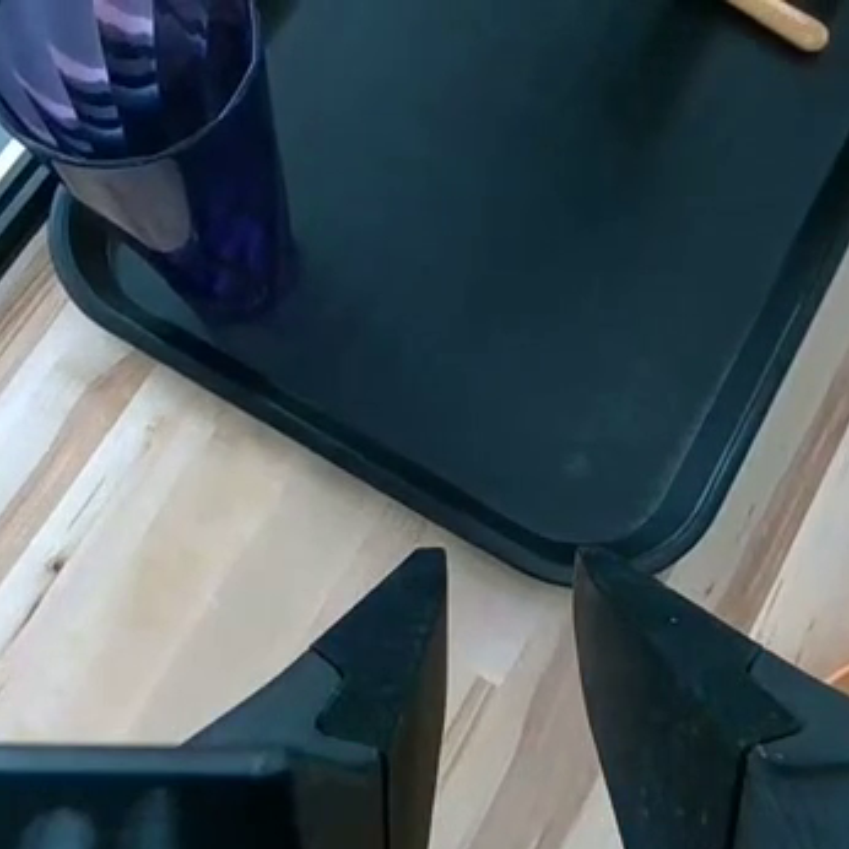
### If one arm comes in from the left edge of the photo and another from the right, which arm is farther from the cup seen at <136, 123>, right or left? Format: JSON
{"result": "right"}

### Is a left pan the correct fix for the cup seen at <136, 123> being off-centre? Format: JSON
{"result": "yes"}

